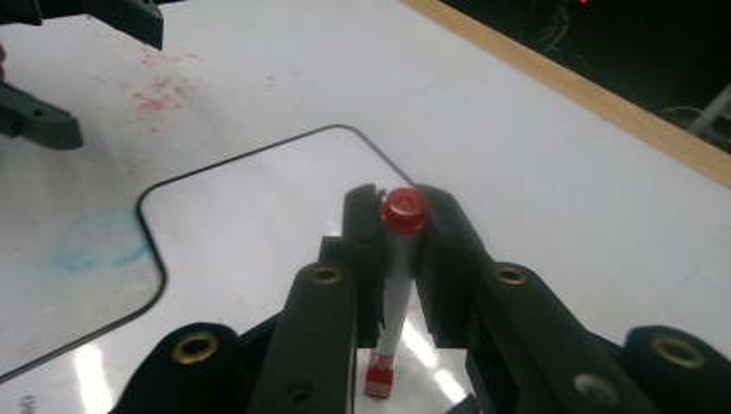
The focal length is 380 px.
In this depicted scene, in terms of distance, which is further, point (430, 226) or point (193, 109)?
point (193, 109)

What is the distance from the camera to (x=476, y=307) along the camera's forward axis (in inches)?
2.87

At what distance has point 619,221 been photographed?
259 millimetres

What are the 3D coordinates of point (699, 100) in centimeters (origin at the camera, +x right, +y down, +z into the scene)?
(117.3, -37.1, 130.7)

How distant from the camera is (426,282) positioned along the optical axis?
8.6 cm

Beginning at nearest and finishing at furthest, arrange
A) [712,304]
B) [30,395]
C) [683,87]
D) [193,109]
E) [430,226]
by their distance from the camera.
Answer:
[430,226], [30,395], [712,304], [193,109], [683,87]

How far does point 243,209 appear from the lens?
0.748 ft

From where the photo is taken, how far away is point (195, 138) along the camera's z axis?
27.1cm

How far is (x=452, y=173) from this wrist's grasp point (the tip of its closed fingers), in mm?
173

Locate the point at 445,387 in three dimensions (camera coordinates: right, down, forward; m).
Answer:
(0.037, 0.083, 0.171)

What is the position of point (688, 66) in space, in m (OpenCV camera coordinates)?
(1.146, -0.496, 1.318)

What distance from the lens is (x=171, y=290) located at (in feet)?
0.620

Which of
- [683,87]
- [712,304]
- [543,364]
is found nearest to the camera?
[543,364]

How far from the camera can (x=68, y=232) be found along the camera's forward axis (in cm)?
21.0

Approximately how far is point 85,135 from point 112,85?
2.56 inches

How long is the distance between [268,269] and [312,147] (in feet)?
0.345

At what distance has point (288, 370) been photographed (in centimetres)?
5.1

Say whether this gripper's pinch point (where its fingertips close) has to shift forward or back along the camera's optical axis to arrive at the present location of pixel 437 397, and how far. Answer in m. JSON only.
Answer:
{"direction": "forward", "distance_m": 0.055}

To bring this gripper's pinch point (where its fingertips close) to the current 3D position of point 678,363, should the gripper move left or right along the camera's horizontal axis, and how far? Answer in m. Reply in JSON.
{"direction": "right", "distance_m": 0.035}

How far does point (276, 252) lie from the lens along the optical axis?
210mm

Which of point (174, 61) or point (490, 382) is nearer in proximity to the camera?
point (490, 382)

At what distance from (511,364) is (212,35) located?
0.412 metres

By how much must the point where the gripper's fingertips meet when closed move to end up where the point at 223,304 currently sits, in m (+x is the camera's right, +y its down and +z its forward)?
(-0.080, 0.042, 0.074)

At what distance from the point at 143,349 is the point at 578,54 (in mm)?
2009

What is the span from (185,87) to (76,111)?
3.11 inches

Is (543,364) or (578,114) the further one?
(578,114)

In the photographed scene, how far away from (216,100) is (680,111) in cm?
168.5
